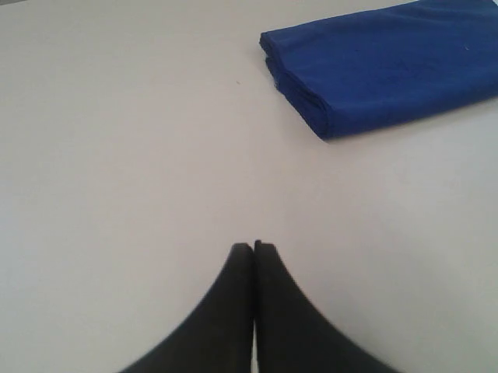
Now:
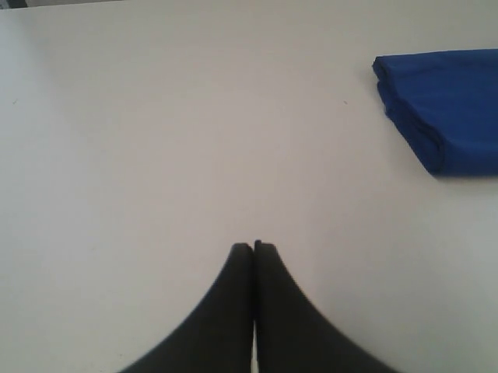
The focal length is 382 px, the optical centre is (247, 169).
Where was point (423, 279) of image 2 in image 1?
[321, 236]
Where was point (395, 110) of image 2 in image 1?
[284, 83]
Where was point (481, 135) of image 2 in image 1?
[359, 94]
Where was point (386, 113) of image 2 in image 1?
[276, 88]
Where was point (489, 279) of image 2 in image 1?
[377, 224]
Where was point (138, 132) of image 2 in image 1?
[26, 149]
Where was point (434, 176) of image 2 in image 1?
[324, 139]
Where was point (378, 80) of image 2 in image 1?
[266, 56]
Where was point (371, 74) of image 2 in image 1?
[259, 51]
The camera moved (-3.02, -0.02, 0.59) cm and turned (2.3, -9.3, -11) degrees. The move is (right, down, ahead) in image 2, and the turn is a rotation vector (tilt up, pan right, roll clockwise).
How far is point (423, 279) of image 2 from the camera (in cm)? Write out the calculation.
Same point in image 1: (321, 236)
Lens distortion: small
With the camera's turn undone = (321, 236) rotated by (-2.3, 9.3, 11) degrees = (372, 275)
Parallax in x = 372 - 423 = -51 px
Pixels from centre = 372 - 247 = 125 px
Depth = (focal length * move right - pixels from centre * move ahead) / parallax = (382 * (-3.02) - 125 * 0.59) / (-51) = (-1153.64 - 73.75) / (-51) = -1227.39 / (-51) = 24.1 cm
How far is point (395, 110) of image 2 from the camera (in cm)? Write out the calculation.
Same point in image 1: (284, 83)
Lens distortion: small
With the camera's turn undone = (284, 83) rotated by (-2.3, 9.3, 11) degrees = (362, 111)
Parallax in x = 362 - 395 = -33 px
Pixels from centre = 362 - 247 = 115 px
Depth = (focal length * move right - pixels from centre * move ahead) / parallax = (382 * (-3.02) - 115 * 0.59) / (-33) = (-1153.64 - 67.85) / (-33) = -1221.49 / (-33) = 37.0 cm
